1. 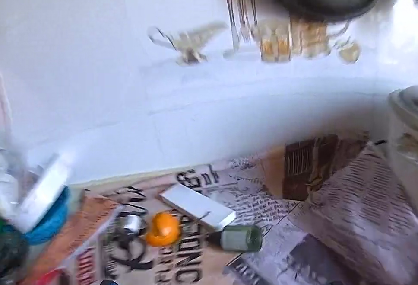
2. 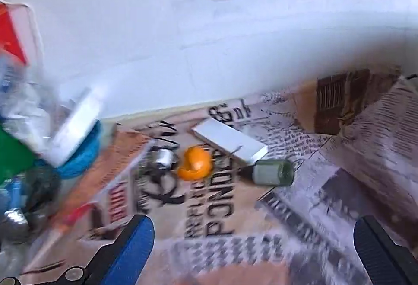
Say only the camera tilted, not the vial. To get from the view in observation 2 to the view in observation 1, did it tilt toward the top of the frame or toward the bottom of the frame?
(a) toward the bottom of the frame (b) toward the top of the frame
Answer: b
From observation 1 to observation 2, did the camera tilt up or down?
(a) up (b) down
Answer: b
